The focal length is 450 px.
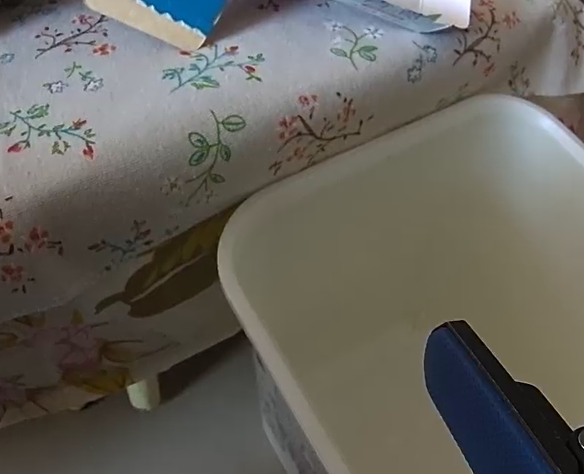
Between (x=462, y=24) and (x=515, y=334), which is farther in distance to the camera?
(x=515, y=334)

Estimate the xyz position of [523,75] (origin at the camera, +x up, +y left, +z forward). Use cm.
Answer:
(10.2, -16.3, 31.0)

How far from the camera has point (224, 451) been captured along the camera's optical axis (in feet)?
1.515

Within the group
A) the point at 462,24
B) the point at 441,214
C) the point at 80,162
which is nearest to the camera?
the point at 80,162

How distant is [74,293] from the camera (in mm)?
206

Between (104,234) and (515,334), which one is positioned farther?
(515,334)

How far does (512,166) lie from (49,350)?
305mm

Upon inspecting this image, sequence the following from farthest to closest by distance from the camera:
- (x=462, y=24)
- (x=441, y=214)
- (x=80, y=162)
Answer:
(x=441, y=214) → (x=462, y=24) → (x=80, y=162)

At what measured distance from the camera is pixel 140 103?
0.200 metres

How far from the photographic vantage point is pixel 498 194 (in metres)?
0.343

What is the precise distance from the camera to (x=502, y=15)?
0.896 feet

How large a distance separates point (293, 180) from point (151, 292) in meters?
0.089

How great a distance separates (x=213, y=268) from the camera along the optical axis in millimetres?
258

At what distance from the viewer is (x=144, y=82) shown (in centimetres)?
20.8

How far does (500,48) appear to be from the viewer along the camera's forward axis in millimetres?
277

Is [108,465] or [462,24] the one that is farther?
[108,465]

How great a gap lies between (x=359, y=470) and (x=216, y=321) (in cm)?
14.4

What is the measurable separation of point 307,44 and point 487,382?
7.52 inches

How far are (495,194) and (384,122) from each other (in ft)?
0.437

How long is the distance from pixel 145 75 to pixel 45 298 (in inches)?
4.25

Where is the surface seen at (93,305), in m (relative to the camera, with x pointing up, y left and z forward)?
(-0.035, 0.092, 0.226)

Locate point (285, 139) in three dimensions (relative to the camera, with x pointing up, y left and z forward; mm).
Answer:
(43, 2, 222)

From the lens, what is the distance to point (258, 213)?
0.237m
